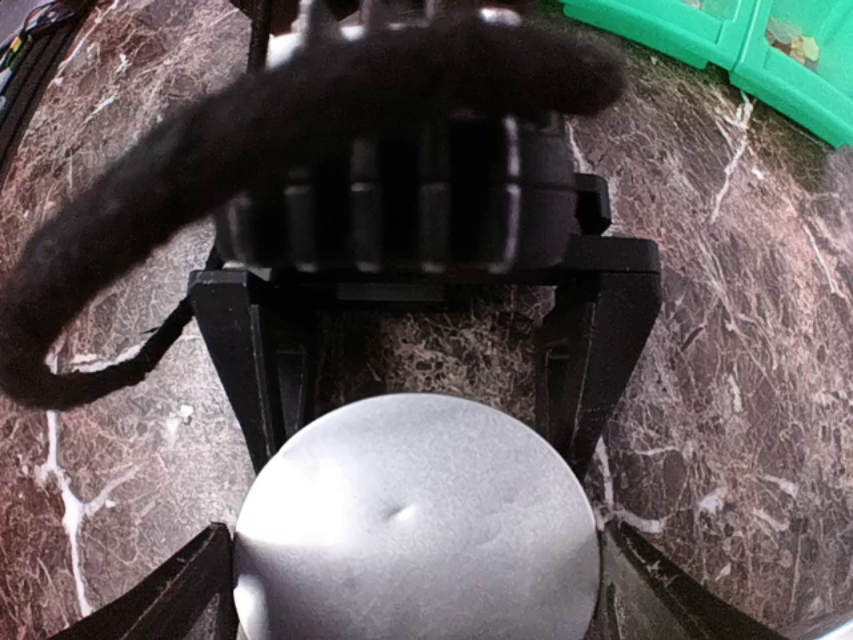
**To put the round silvery lid @ x=413, y=516 where the green plastic bin @ x=709, y=34 is, should it go right or left in the photo?**
Right.

**What depth direction, closer to the camera or farther from it, takes the green plastic bin @ x=709, y=34 to the round silvery lid @ x=413, y=516?**
Closer.

**Relative to where the green plastic bin @ x=709, y=34 is in the frame, is the round silvery lid @ x=413, y=516 up or down?**
Down.

